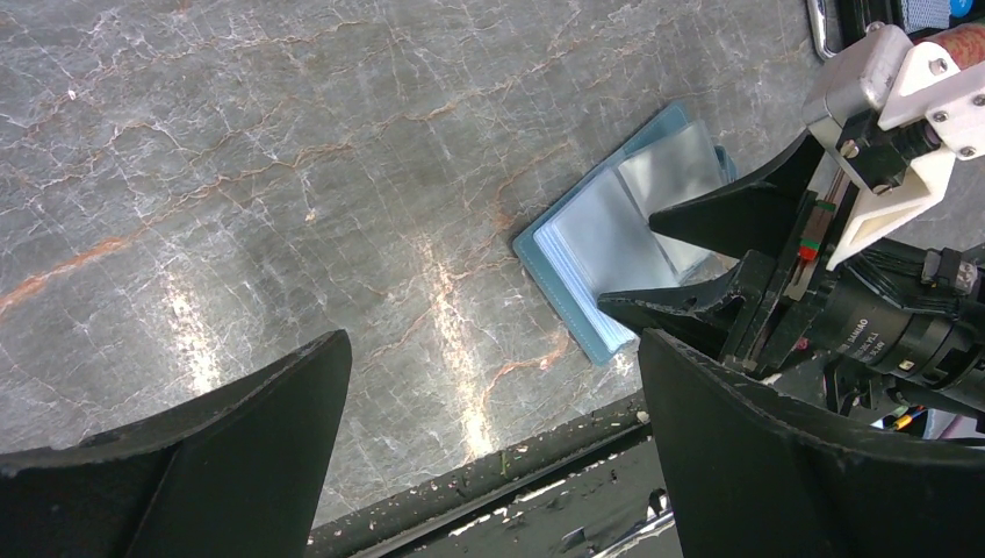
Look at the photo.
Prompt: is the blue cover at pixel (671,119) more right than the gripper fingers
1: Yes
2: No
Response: 1

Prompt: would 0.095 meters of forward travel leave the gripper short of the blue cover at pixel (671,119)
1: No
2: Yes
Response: 2

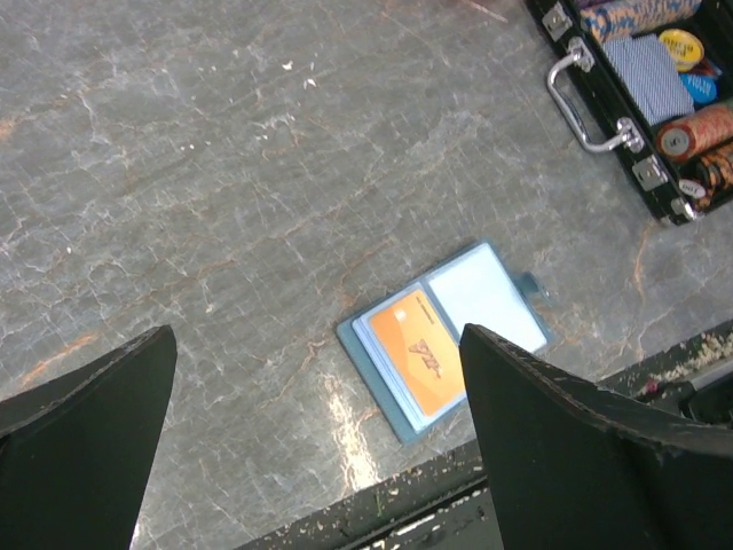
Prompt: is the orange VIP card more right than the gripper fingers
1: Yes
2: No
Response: 1

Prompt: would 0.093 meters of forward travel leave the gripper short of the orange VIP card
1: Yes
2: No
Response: 1

